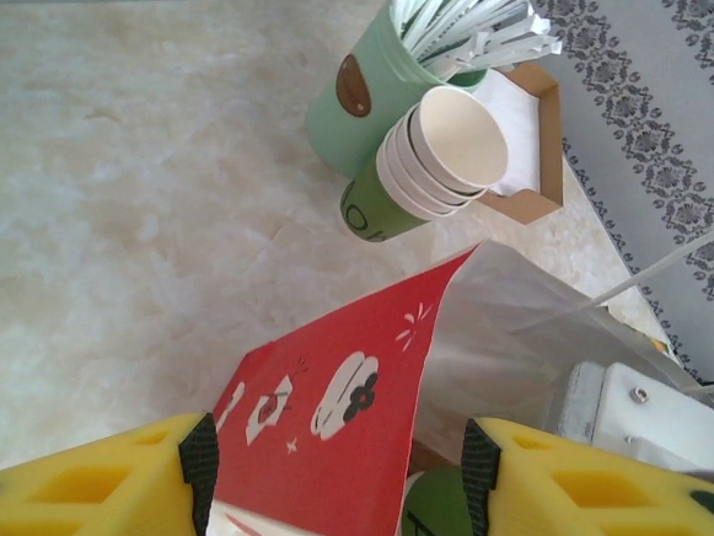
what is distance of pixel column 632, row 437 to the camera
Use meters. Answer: around 0.161 m
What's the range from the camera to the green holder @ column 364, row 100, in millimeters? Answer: around 419 mm
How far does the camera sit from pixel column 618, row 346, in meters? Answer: around 0.218 m
